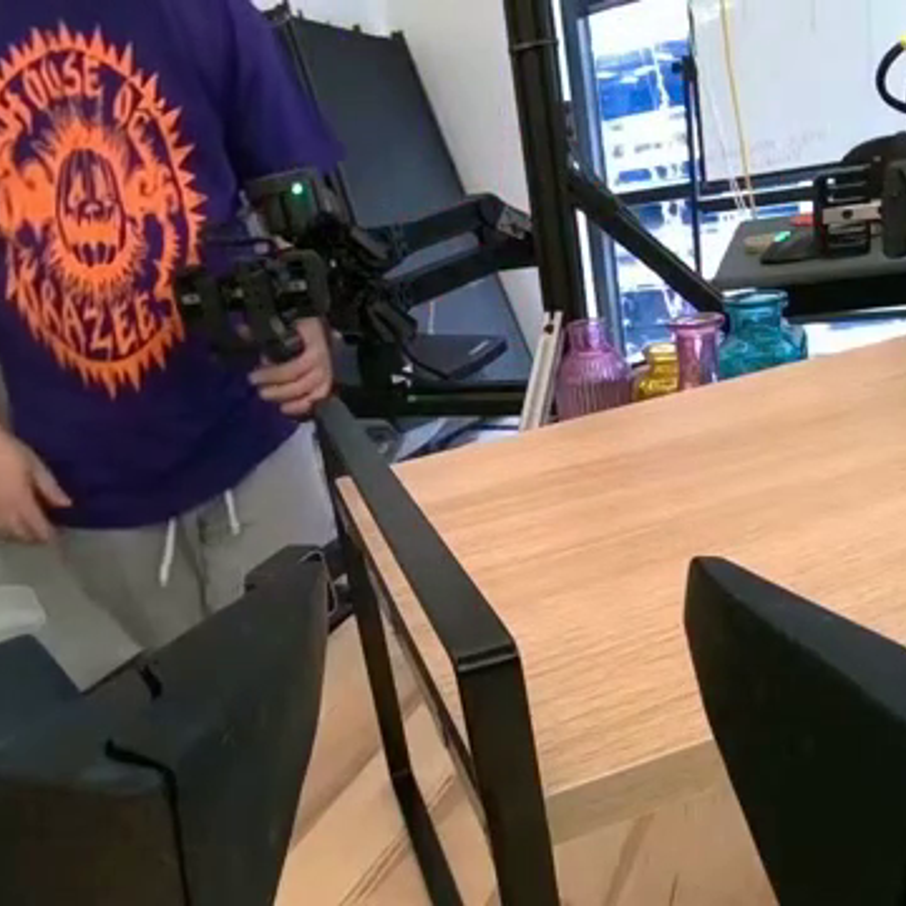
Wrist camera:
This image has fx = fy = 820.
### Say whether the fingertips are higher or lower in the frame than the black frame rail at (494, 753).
higher

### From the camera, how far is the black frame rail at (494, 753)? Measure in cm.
roughly 13.5 cm

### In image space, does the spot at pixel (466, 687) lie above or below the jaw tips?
below

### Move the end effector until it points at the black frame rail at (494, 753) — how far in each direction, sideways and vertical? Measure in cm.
left by 0.0 cm / down by 3.8 cm

